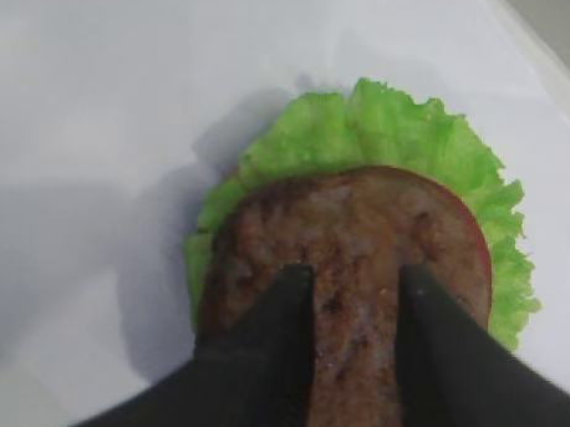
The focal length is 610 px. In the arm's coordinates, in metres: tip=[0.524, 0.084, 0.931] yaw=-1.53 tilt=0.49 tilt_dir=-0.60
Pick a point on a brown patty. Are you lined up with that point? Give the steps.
Brown patty: at (352, 280)
Spot straight below the gripper: (279, 262)
Error right in the image ≈ 0.012 m
Error up in the image ≈ 0.000 m
Image right, in the arm's axes = (cos(yaw), sin(yaw)) = (cos(-1.53), sin(-1.53)) = (0.041, -0.999)
Image up, in the arm's axes = (-sin(yaw), cos(yaw)) = (0.999, 0.041)
Move = error right * image right + error up * image up = 0.012 * (0.041, -0.999) + 0.000 * (0.999, 0.041) = (0.000, -0.012) m
Goal = tip + move = (0.524, 0.084) + (0.000, -0.012) = (0.524, 0.072) m
Length of the move = sqrt(0.000^2 + (-0.012)^2) = 0.012 m
Lined up (within 0.02 m)? 0.012 < 0.02, so yes
